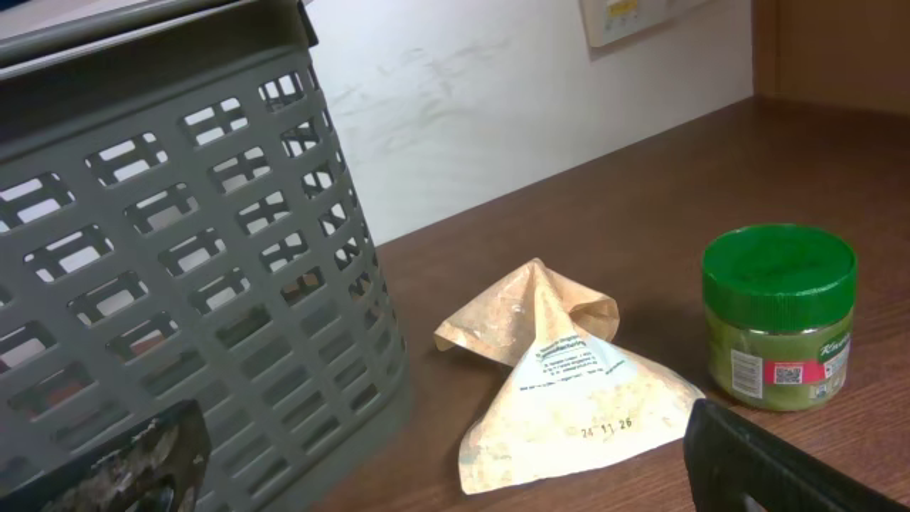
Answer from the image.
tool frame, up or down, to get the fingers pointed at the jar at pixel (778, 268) Shift down.
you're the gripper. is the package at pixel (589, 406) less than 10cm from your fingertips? No.
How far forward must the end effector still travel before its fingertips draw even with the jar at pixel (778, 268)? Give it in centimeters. Something like 14cm.
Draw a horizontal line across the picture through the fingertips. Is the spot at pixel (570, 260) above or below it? In the picture, the spot at pixel (570, 260) is above the fingertips.
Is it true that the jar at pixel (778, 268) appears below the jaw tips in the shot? No.
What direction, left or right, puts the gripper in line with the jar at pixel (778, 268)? Right, I think.
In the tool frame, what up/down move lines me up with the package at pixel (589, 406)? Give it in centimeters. Move 10cm down.
